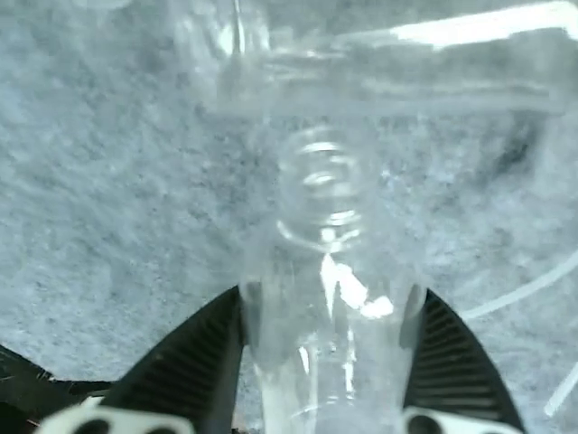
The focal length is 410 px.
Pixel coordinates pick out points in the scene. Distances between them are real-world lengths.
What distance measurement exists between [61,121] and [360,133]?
8.9 cm

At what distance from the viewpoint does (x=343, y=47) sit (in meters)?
0.103

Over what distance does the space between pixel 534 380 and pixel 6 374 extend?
0.778ft

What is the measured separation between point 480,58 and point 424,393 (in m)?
0.080

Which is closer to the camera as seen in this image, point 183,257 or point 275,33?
point 275,33

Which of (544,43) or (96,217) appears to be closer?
(544,43)

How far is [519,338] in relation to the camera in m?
0.153

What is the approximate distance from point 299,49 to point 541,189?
80mm

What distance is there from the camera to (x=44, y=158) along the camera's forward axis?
5.14 inches

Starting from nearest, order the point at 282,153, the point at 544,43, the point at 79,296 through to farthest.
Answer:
the point at 544,43 < the point at 282,153 < the point at 79,296

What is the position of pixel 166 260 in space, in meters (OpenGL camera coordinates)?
(-0.049, -0.016, -0.150)

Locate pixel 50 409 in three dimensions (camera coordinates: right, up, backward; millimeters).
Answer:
(-124, -95, -202)

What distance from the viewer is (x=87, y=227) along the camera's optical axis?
0.145m

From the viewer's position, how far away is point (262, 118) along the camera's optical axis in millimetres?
116

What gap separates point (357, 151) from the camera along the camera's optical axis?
118mm

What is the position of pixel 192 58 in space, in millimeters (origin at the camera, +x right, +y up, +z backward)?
(-28, 42, -108)

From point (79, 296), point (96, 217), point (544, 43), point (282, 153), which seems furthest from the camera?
point (79, 296)

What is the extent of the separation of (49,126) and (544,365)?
0.642ft

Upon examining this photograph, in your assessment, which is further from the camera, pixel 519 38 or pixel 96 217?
pixel 96 217

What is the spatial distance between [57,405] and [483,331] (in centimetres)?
20.0

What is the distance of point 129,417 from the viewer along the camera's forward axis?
7.2 cm

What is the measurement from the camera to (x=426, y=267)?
0.457 feet

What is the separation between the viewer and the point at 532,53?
3.92 inches
